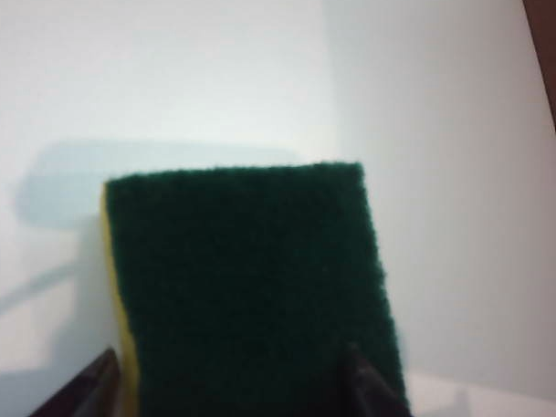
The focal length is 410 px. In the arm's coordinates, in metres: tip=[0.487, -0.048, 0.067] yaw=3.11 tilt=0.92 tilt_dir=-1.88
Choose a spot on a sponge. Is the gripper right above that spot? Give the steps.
Sponge: at (250, 289)
Going straight down, the gripper lands at: (231, 364)
Offset right in the picture ≈ 0.001 m
Offset up in the picture ≈ 0.016 m
Picture right, in the arm's axes = (cos(yaw), sin(yaw)) = (cos(3.11), sin(3.11)) = (-1.000, 0.032)
Picture up, in the arm's axes = (-sin(yaw), cos(yaw)) = (-0.032, -1.000)
Move = offset right × picture right + offset up × picture up = 0.001 × (-1.000, 0.032) + 0.016 × (-0.032, -1.000) = (-0.002, -0.016) m
New position = tip + move = (0.487, -0.048) + (-0.002, -0.016) = (0.485, -0.064) m
Distance to move = √((-0.002)² + (-0.016)²) = 0.016 m
Lined up (within 0.02 m)? 0.016 < 0.02, so yes
